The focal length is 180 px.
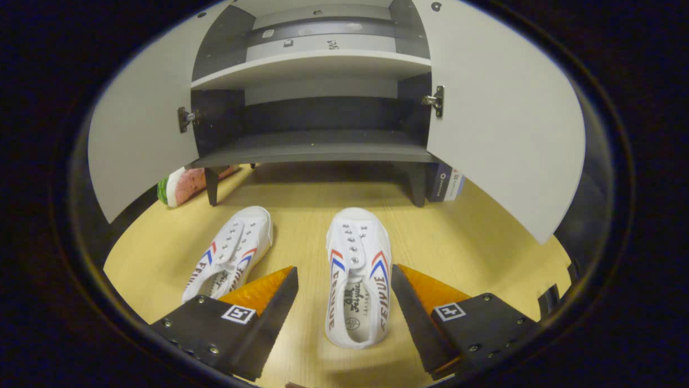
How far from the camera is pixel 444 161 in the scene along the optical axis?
230mm

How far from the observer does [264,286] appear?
4.13 inches

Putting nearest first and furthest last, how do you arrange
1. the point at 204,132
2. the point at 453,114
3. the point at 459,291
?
1. the point at 459,291
2. the point at 453,114
3. the point at 204,132

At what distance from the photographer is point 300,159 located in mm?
270

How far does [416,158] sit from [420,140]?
0.12 metres

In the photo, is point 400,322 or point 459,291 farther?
point 400,322

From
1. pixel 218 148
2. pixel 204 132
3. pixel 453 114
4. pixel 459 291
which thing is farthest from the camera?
pixel 218 148

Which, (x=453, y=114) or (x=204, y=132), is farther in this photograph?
(x=204, y=132)

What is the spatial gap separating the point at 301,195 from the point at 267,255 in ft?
0.59

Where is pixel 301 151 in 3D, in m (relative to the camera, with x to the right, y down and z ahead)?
(-0.070, -0.078, 0.276)

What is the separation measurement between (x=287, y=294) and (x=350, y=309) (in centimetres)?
6.3

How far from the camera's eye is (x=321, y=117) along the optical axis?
1.557 ft

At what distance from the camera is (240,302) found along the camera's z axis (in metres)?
0.08

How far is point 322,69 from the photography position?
0.28 metres

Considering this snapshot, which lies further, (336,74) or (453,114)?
(336,74)

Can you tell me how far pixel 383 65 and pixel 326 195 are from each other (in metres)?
0.32

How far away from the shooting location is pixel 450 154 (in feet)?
0.71

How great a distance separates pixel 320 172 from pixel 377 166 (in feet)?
0.56

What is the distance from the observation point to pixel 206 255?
0.17 m

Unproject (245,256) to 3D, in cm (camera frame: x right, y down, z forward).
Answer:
(-11.5, 8.2, 17.4)

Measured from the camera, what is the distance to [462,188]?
40.6 centimetres

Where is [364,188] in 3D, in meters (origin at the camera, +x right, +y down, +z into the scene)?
(0.047, -0.013, 0.409)

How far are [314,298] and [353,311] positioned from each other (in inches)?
2.61
